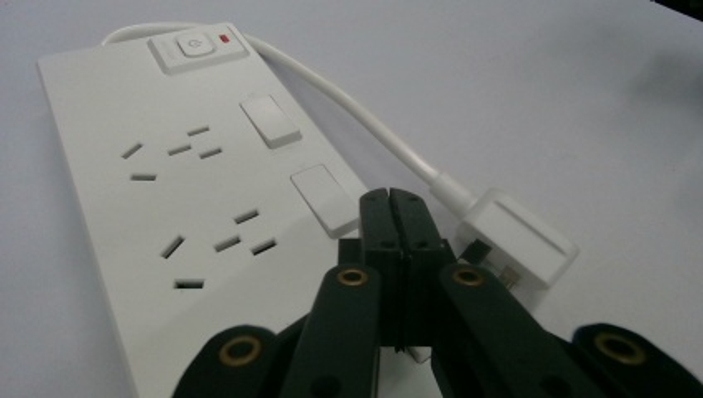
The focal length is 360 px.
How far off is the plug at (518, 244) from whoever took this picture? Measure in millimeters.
115 mm
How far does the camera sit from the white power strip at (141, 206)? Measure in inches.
4.5 in
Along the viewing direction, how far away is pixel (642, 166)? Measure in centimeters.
19.4 cm
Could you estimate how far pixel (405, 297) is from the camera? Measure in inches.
3.1 in
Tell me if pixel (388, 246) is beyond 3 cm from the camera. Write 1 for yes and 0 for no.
1
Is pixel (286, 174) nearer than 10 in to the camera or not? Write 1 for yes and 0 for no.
1
